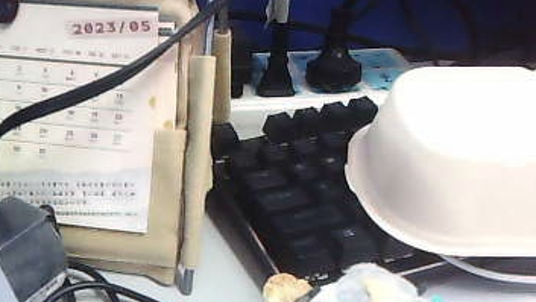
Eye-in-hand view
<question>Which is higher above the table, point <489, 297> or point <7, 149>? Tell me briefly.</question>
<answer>It's point <7, 149>.</answer>
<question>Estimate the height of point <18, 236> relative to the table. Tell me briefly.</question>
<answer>It's 0.053 m up.</answer>
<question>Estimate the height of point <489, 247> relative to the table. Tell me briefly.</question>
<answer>Its height is 0.036 m.</answer>
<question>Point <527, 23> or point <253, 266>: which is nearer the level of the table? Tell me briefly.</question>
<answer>Point <253, 266> is lower.</answer>
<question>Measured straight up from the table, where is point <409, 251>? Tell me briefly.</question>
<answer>Its height is 0.025 m.</answer>
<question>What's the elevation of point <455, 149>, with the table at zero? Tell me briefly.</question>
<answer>Its height is 0.079 m.</answer>
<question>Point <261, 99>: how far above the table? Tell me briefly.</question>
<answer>It's 0.030 m up.</answer>
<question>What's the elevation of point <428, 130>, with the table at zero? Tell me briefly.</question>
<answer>It's 0.083 m up.</answer>
